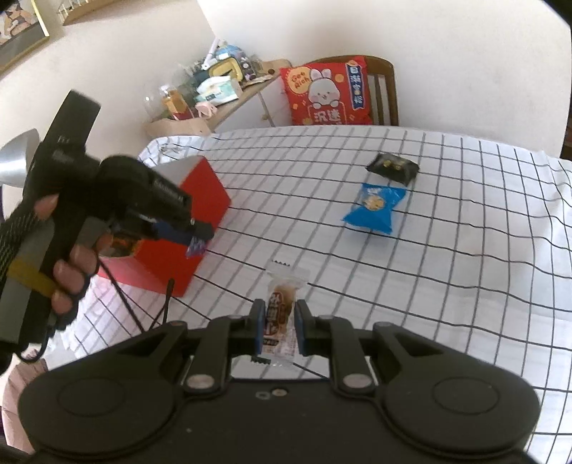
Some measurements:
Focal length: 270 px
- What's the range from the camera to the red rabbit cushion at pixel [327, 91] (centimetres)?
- 91.1 cm
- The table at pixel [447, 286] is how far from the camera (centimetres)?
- 24.9 cm
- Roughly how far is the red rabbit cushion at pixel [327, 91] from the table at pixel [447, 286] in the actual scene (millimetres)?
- 923 mm
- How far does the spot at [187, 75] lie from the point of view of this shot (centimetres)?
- 84.3 cm
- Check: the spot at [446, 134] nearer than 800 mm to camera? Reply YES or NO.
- YES
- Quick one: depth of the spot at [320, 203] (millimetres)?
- 398 mm
